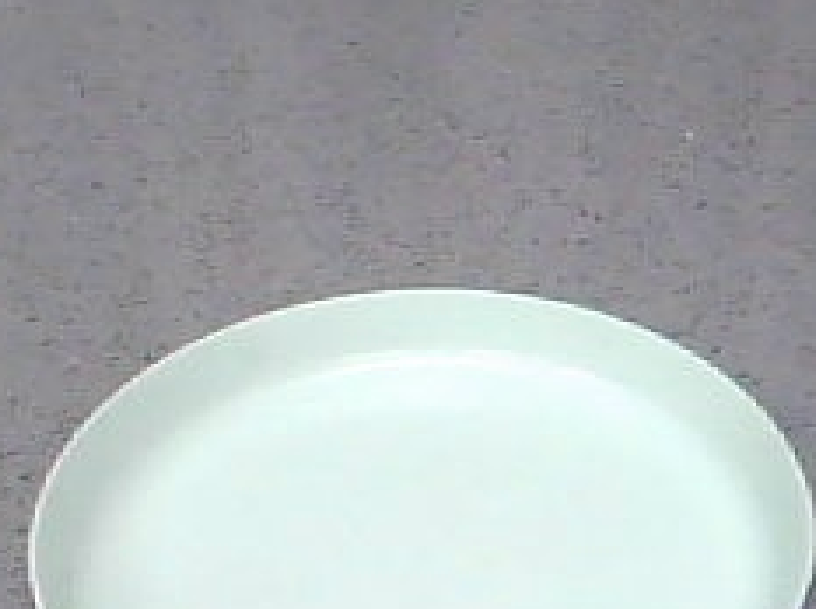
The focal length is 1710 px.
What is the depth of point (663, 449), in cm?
44.5
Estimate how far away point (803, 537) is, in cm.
40.0
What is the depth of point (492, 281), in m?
0.52
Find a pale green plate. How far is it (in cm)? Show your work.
Location: (425, 544)
Edge pixels: (29, 556), (814, 556)
Apparent size = 814 − 29 = 785 px
Physical size ≈ 18.0 cm
Distance = focal length × physical size / apparent size = 1710 × 18.0 / 785 = 39.2 cm
